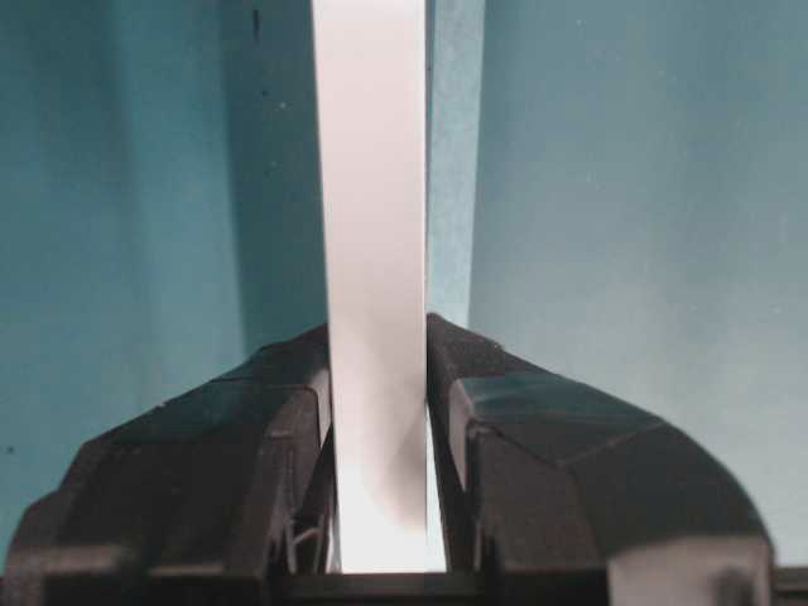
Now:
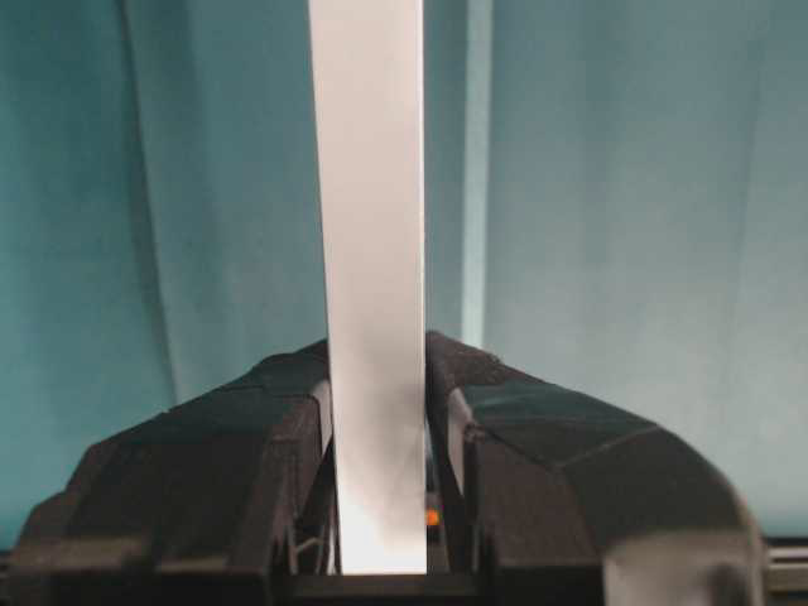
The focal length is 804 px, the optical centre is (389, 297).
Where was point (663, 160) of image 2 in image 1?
out of view
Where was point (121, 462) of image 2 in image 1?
on the gripper
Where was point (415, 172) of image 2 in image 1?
moved
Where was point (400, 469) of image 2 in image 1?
moved
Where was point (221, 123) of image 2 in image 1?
out of view
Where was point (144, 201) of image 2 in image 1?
out of view
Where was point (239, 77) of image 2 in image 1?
out of view
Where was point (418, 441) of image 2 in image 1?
moved
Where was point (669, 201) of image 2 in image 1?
out of view
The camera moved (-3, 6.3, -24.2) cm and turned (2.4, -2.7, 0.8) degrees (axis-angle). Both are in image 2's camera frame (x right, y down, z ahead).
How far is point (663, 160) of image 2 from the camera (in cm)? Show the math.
Same point in image 1: out of view, so can't triangulate
Depth by eye ≈ 45.1 cm
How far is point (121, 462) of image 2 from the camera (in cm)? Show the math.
Same point in image 1: it moves with the camera, so can't triangulate
Depth by eye ≈ 7.3 cm
